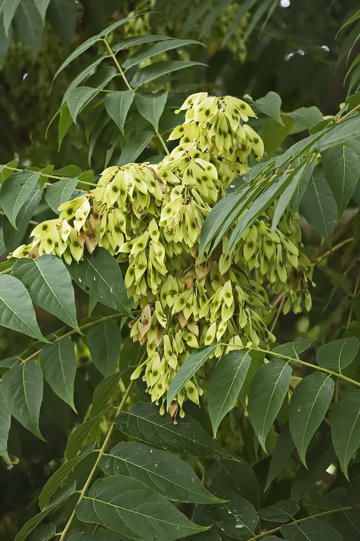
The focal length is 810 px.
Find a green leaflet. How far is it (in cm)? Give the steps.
Pixel: (157, 472)
Opposite edges: (110, 451), (221, 500)
Size in the image = √((221 - 110)² + (500 - 451)²) = 121 px
Real size ≈ 11.5 cm
Depth = focal length × real size / size in the image = 810 × 11.5 / 121 = 77.0 cm
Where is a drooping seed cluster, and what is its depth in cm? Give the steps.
Pixel: (172, 242)
Opposite edges: (185, 101), (198, 400)
Size in the image = √((198 - 185)² + (400 - 101)²) = 299 px
Real size ≈ 29.0 cm
Depth = focal length × real size / size in the image = 810 × 29.0 / 299 = 78.6 cm
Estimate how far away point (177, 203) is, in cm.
76.8
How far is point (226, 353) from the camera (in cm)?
75.5
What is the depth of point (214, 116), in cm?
81.1
